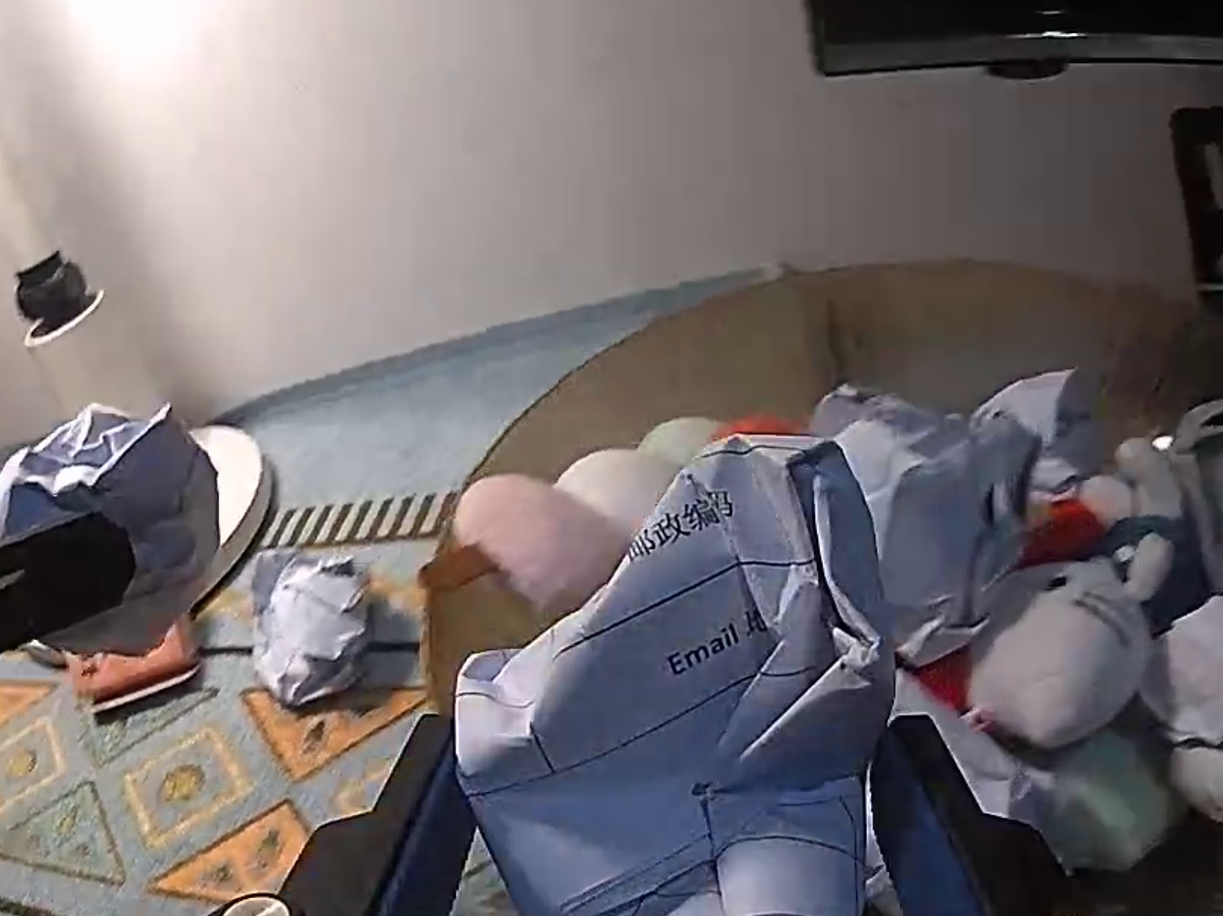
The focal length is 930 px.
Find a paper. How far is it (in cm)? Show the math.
Location: (659, 767)
Edges: (455, 715), (869, 761)
Apparent size = √((869 − 455)² + (761 − 715)²) = 417 px
Physical size ≈ 5.1 cm
Depth = focal length × physical size ÷ apparent size = 930 × 5.1 ÷ 417 = 11.4 cm
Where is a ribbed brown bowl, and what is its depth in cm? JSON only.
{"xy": [936, 332], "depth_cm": 33.2}
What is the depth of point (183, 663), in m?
0.332
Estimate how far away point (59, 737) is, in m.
0.324
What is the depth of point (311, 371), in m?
0.464
